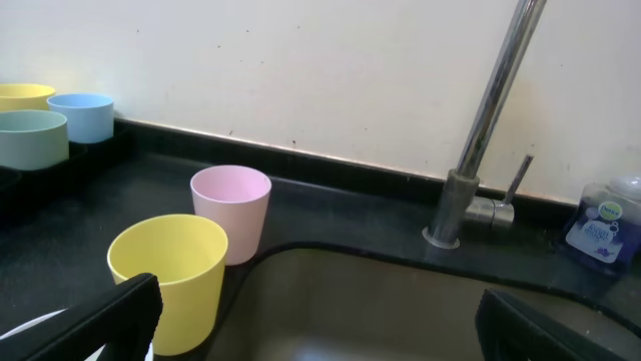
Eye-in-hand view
If the gripper was sweeping leftward in the camera view to line up with the green cup at (34, 141) and stopped now, which describes its error, overshot or stopped short?
(1) stopped short
(2) overshot
(1)
If someone looks at this photo as it is, which side, right or left, should they search for the yellow cup at (172, 246)?
(1) left
(2) right
(1)
If I want to set a napkin beside the pink cup at (230, 187) on the side facing the green cup at (34, 141), which side of the pink cup at (230, 187) is that in the image, right or left?
(1) right
(2) left
(2)
Zoomed in at the top of this image and scrolling down, which of the yellow cup at (172, 246) or the pink cup at (230, 187) comes into view first?
(1) the pink cup
(2) the yellow cup
(1)
